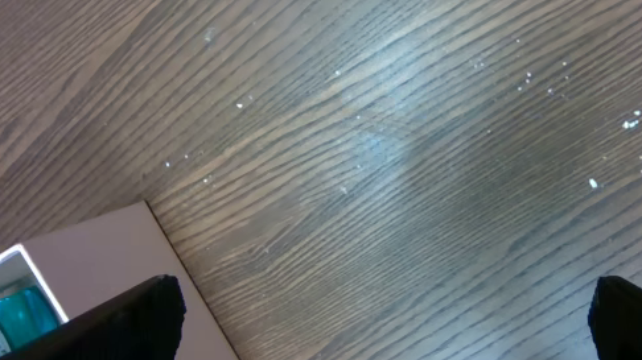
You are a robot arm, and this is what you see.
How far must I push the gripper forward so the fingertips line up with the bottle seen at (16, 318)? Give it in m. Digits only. 0.174
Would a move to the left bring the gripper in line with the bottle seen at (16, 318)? Yes.
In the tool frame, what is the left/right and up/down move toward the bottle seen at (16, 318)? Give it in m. left: 0.289 and down: 0.194
